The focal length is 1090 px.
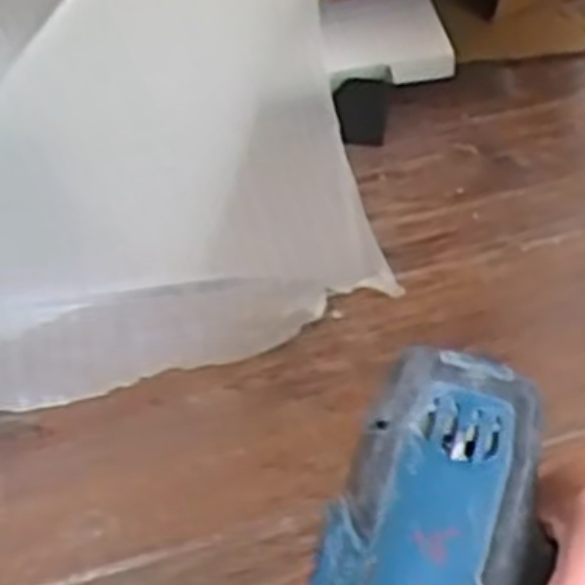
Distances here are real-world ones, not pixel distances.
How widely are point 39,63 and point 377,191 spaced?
9.26 inches

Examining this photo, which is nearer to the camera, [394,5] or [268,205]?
[268,205]

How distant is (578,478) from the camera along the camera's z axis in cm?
31.2

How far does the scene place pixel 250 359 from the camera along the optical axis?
2.035 feet

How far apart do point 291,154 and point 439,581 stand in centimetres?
46.3

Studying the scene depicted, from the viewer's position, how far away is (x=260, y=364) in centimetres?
61.8

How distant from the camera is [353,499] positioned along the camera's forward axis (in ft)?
0.998

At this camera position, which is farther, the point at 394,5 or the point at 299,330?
the point at 394,5

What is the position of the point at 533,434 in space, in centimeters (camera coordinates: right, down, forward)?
(6.9, 4.1, 30.4)

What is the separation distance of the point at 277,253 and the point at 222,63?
0.180 m

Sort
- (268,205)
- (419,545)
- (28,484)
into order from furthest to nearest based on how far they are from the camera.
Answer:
(268,205) → (28,484) → (419,545)

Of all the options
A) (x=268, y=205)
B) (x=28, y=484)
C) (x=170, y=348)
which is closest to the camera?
(x=28, y=484)

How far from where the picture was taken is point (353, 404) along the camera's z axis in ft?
1.941

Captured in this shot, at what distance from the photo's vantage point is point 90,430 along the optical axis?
587 millimetres

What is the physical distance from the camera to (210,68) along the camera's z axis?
75.3cm

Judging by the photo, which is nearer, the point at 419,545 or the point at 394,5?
the point at 419,545

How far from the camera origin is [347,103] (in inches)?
31.25

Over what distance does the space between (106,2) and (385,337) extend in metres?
0.271

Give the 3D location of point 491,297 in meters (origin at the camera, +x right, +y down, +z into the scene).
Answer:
(0.123, 0.003, 0.666)

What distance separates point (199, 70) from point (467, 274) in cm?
23.0

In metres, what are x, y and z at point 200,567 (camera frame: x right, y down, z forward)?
(-0.043, 0.130, 0.511)

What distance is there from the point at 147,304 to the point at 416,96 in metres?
0.324

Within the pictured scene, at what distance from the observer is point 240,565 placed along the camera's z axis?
0.510 m
